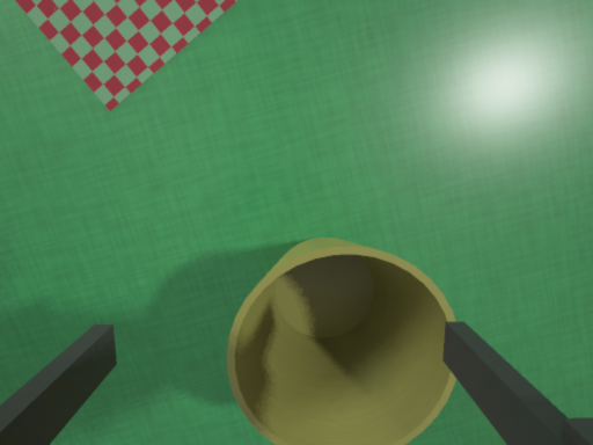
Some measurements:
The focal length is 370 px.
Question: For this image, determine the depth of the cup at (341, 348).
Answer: 21.3 cm.

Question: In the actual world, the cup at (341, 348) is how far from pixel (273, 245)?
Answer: 7.0 cm.

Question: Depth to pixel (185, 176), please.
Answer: 20.9 cm.

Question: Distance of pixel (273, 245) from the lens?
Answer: 21.8 cm.

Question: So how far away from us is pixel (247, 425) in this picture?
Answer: 23.7 cm.

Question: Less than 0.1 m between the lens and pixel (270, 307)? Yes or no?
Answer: No.

